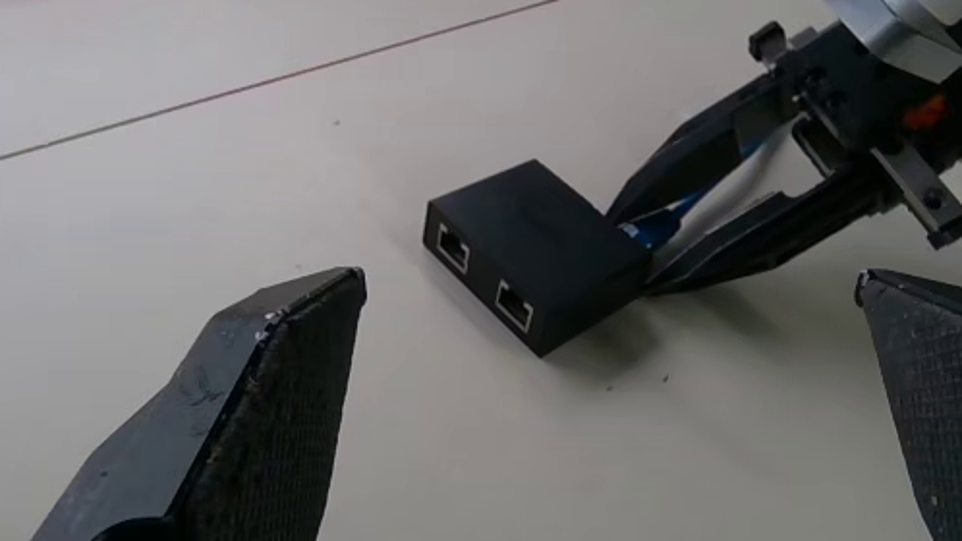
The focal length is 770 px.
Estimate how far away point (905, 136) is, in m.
0.213
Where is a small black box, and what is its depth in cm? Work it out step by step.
Position in the image: (528, 244)
Edge pixels: (471, 185), (605, 316)
Span in pixels = √((605 - 471)² + (316 - 185)²) = 187 px
True span ≈ 5.8 cm
Distance = focal length · true span / span in pixels = 770 · 5.8 / 187 = 23.9 cm
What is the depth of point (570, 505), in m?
0.179
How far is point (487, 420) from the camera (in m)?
0.192
